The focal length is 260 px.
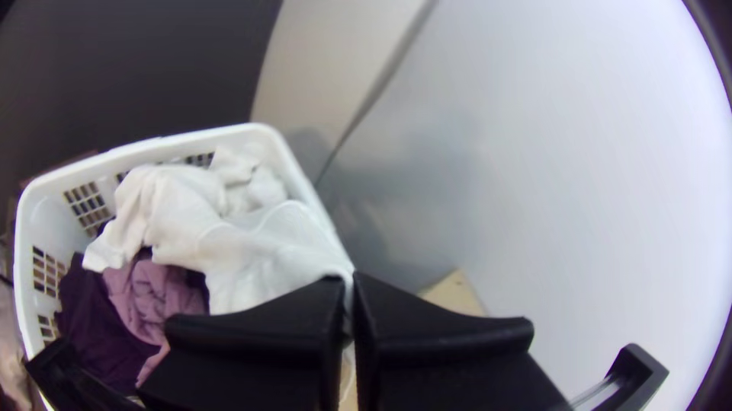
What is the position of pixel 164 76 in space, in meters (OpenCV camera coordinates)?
(-0.639, -0.469, 0.664)

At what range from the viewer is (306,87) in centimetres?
72.2

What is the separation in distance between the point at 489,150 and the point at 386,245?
34.3 centimetres

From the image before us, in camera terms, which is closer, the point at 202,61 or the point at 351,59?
the point at 351,59

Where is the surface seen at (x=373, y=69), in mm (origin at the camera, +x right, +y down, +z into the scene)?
(58, -317, 530)

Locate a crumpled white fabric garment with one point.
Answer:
(247,246)

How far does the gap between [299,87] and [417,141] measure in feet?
1.497

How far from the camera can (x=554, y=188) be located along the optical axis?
31.9 centimetres

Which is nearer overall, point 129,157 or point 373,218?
point 129,157

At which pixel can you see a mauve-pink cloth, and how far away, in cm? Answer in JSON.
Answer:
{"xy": [157, 294], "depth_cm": 30.0}

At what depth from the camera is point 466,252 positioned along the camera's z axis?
47.4 cm

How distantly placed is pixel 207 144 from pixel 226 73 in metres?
0.619

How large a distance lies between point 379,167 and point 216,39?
0.721 meters

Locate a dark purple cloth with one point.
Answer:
(94, 326)

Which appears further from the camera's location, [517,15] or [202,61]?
[202,61]

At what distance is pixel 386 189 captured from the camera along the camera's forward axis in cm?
59.3

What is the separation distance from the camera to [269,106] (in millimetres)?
917

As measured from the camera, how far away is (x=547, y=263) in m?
0.350

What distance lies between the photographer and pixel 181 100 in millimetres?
806

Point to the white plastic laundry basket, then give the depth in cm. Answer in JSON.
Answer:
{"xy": [251, 134], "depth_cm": 46.5}

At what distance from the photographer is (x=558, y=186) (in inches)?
12.35
